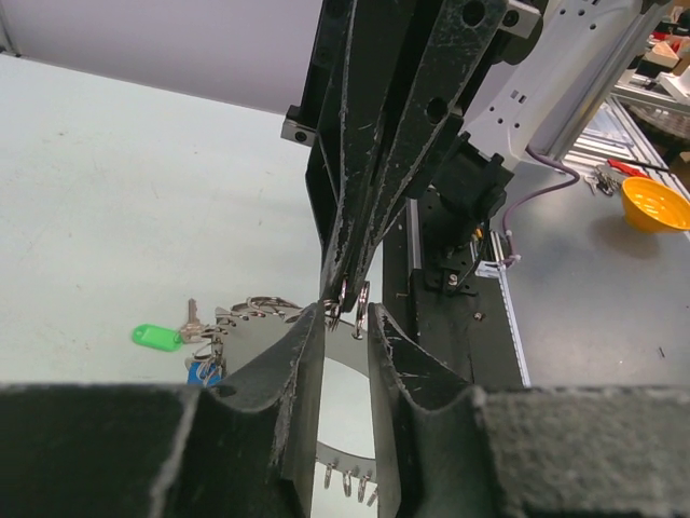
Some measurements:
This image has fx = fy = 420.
### Does the camera see the spot at column 662, row 499 at a greater distance than the spot at column 486, row 354?
No.

### Compare the spot at column 244, row 290 with the spot at column 638, row 213: which one is closer to the camera? Answer in a sentence.
The nearer one is the spot at column 244, row 290.

### Estimate how far the spot at column 638, row 213 lies from the spot at column 244, row 290 in the physical scene. Answer in a sentence.
It comes to 63.9 cm.

